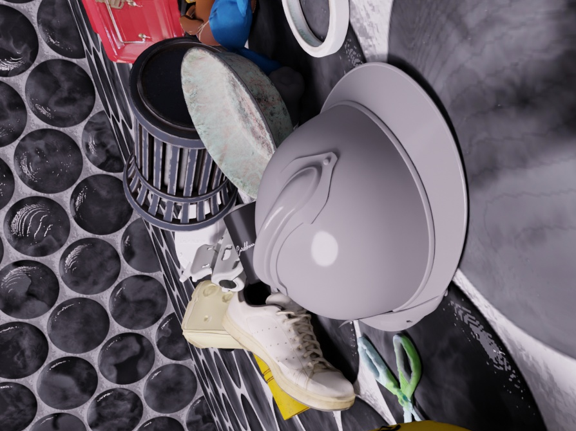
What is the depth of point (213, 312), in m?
0.920
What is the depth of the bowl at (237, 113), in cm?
56.4
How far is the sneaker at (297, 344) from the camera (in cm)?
77.8
